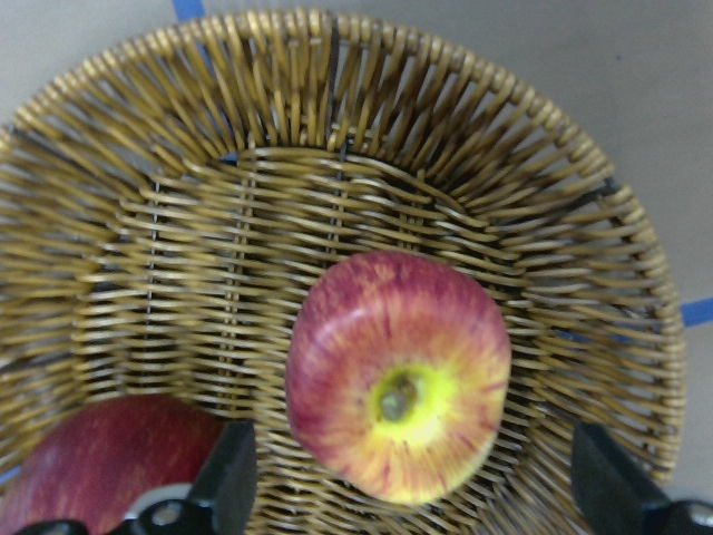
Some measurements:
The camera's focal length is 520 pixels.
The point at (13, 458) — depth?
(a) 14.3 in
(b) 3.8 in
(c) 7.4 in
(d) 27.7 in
(c)
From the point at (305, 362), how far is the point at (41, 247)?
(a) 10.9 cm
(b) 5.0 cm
(a)
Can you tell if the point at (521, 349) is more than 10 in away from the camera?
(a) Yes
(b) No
(b)
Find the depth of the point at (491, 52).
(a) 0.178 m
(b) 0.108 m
(a)
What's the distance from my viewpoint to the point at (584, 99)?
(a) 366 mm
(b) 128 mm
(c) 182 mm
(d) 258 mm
(c)
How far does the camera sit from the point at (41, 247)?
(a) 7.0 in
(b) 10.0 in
(a)
